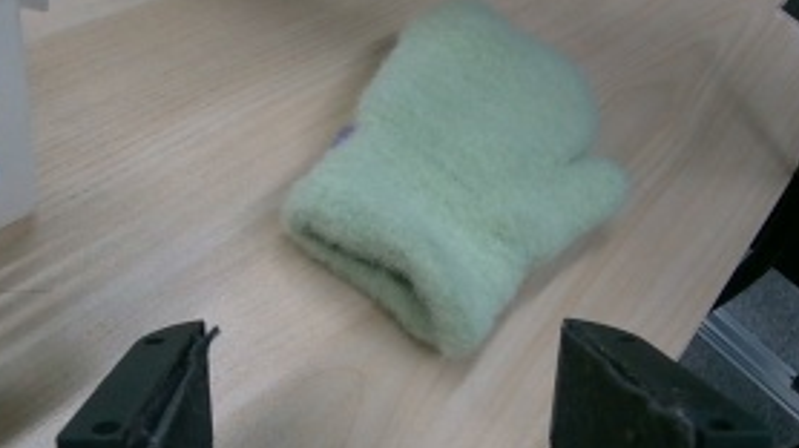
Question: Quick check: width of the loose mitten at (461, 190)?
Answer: Just about 7.4 centimeters.

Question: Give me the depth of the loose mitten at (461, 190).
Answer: Depth: 17.2 centimeters.

